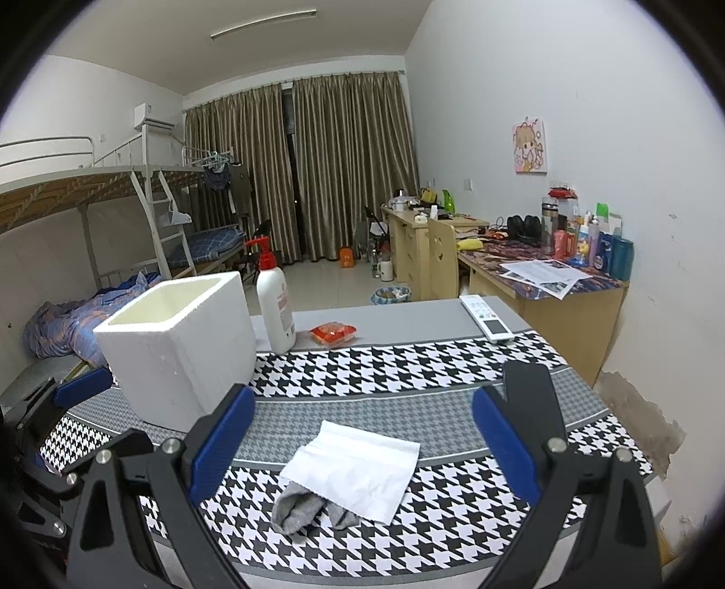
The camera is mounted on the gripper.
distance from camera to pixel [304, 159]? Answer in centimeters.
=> 336.1
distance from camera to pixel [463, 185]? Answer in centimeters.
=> 211.1
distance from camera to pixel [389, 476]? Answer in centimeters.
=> 23.2
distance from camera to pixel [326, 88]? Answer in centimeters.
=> 293.9
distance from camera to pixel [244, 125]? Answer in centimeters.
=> 305.4
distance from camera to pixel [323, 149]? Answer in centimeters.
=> 331.6
